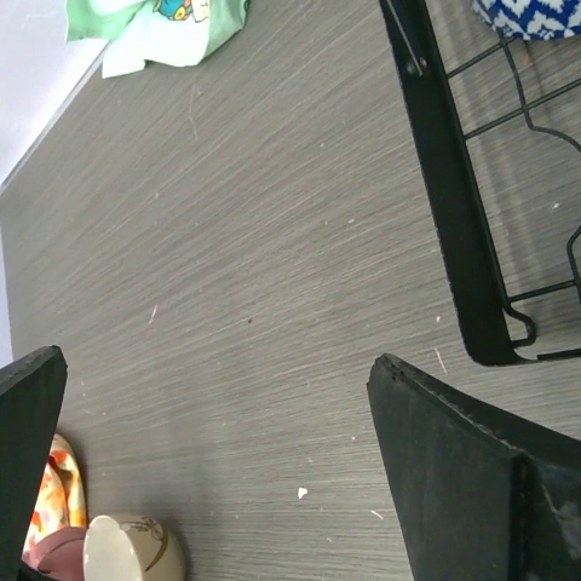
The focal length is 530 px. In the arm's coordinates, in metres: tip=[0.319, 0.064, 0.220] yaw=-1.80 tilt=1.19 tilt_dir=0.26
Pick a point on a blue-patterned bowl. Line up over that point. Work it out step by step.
Blue-patterned bowl: at (546, 27)
Spot straight below the gripper: (507, 350)
Gap right in the image ~ 0.038 m
Gap up in the image ~ 0.154 m
Image right, in the arm's axes = (cos(yaw), sin(yaw)) = (cos(-1.80), sin(-1.80)) = (-0.227, -0.974)
Image up, in the arm's axes = (-sin(yaw), cos(yaw)) = (0.974, -0.227)
Move = gap right * image right + gap up * image up = 0.038 * (-0.227, -0.974) + 0.154 * (0.974, -0.227) = (0.141, -0.072) m
Target = tip + move = (0.319, 0.064) + (0.141, -0.072) = (0.460, -0.008) m
Distance to move = sqrt(0.141**2 + (-0.072)**2) = 0.158 m
Lined up before moving (within 0.02 m)? 0.158 >= 0.02, so no
